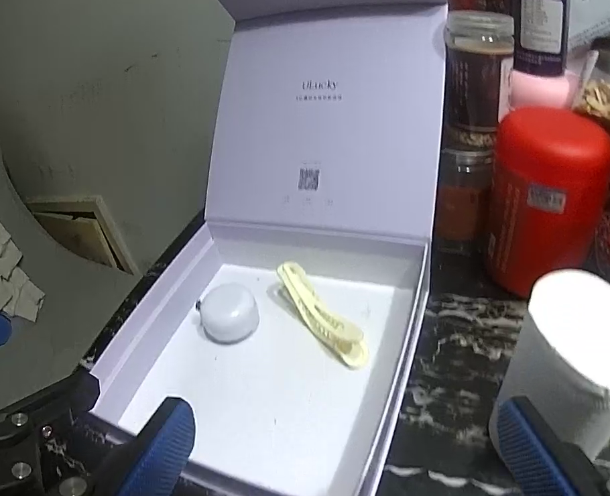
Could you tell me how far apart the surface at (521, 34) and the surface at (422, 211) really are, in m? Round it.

I get 0.20 m.

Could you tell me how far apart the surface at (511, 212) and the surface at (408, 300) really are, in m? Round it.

I get 0.12 m.

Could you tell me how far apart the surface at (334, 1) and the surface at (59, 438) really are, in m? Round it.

I get 0.48 m.

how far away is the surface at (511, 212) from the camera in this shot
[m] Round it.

Close to 0.30 m.

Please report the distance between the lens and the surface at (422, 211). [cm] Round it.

Estimated at 33 cm.

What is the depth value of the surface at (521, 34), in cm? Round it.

Looks like 30 cm.

